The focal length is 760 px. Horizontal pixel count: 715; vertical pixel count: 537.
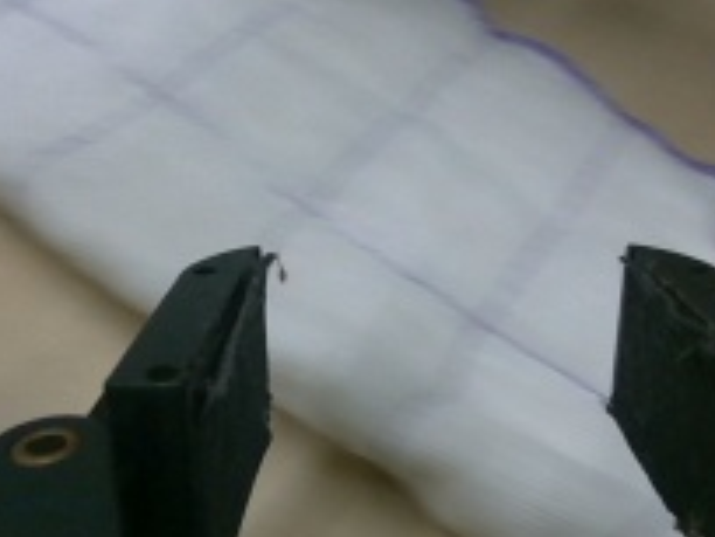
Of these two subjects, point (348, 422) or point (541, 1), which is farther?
point (541, 1)

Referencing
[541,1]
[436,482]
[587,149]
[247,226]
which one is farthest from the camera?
[541,1]

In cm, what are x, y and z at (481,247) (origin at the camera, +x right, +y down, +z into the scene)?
(3.0, -0.5, 18.0)

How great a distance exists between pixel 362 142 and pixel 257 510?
93mm

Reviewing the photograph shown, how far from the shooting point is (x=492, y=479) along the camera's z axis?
152mm

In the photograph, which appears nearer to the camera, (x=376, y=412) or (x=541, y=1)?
(x=376, y=412)

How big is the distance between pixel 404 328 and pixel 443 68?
83mm

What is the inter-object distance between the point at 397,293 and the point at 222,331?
0.09 metres

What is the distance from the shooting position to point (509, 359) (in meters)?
0.17

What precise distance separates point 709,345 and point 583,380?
0.09 metres

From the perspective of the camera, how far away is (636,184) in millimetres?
201

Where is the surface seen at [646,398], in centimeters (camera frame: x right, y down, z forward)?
(3.6, 1.6, 9.4)

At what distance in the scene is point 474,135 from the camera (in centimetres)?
19.9

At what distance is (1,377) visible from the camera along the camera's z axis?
0.14 meters

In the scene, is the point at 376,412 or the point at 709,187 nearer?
the point at 376,412

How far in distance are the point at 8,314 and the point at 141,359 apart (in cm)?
9.1

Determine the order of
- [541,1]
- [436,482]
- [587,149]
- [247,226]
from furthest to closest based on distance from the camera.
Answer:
[541,1] → [587,149] → [247,226] → [436,482]

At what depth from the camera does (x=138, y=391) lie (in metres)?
0.07

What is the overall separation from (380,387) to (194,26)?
110 millimetres

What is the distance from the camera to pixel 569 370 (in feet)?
0.55

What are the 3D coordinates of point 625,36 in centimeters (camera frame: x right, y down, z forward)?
(8.4, -7.3, 23.4)

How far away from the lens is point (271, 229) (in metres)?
0.17

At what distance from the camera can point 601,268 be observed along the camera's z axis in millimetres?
184
